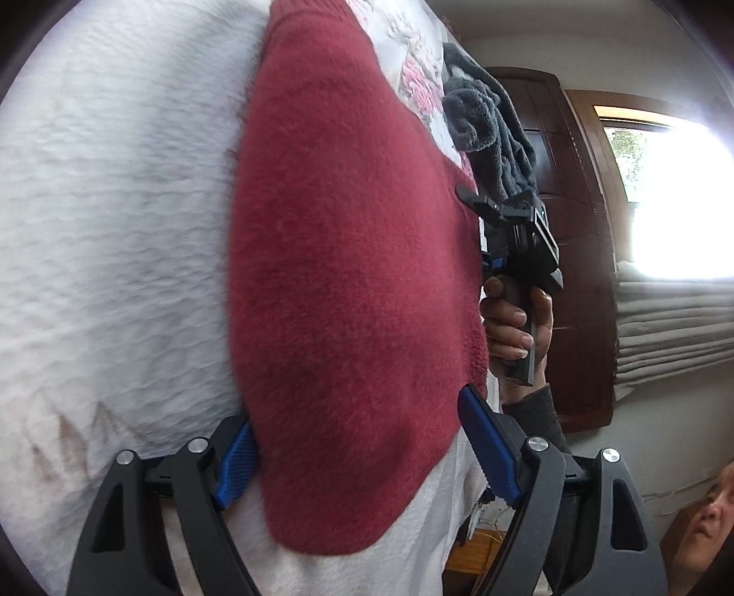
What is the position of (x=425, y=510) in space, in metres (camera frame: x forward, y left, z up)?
(0.226, -0.058, -0.200)

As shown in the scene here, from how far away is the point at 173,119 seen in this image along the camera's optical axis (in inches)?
2.53

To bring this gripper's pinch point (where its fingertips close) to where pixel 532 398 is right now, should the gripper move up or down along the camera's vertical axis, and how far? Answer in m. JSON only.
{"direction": "down", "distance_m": 0.075}

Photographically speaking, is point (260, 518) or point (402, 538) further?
point (402, 538)

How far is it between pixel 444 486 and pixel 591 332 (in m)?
1.016

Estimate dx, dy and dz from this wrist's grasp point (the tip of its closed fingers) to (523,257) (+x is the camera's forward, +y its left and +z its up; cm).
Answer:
(12.3, -16.1, 9.0)

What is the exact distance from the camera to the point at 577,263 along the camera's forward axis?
0.898 meters

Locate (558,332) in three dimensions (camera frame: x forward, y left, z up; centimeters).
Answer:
(92.0, -75.2, -8.4)

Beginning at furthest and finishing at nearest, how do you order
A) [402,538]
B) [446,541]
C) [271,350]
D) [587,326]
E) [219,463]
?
[587,326]
[446,541]
[402,538]
[271,350]
[219,463]

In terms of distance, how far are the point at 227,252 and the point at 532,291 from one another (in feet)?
0.989

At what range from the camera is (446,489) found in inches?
11.39

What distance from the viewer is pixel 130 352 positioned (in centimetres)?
5.7

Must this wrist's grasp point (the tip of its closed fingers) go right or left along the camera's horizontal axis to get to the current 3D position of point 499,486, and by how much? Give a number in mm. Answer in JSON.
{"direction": "right", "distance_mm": 42}

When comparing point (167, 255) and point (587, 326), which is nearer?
point (167, 255)

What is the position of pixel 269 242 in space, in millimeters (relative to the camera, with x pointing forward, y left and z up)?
(88, 32, 23)

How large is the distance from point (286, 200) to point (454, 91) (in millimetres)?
548

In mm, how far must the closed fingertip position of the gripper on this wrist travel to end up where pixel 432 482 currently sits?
187

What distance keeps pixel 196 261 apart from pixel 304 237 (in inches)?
1.48

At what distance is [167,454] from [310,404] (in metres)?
0.053

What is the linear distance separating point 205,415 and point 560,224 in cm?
125.7

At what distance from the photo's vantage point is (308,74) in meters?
0.086

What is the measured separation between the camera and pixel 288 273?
0.088 m

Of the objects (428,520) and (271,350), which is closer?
(271,350)

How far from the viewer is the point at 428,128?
0.302m

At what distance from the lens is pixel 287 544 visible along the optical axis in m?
0.084

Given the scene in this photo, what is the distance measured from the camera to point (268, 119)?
3.41 inches

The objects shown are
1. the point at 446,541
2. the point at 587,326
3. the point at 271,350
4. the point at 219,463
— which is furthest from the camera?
the point at 587,326
